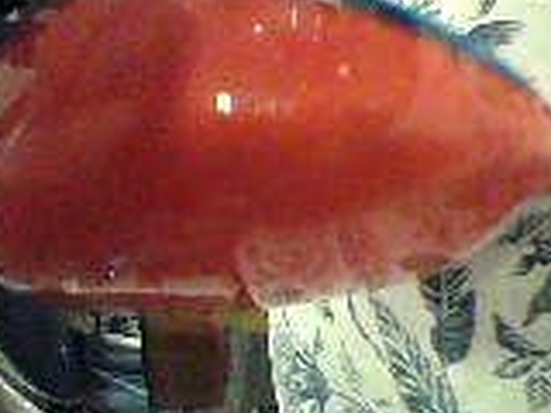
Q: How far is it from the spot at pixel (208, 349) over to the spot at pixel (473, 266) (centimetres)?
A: 305.0 centimetres
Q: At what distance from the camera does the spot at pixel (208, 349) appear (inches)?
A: 104.6 inches
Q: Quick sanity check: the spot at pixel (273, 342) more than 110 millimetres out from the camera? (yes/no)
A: yes
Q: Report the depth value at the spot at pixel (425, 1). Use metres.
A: 0.138 metres
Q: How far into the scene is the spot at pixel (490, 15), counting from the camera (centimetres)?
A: 8.9 centimetres
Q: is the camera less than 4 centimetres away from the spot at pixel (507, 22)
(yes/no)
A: no
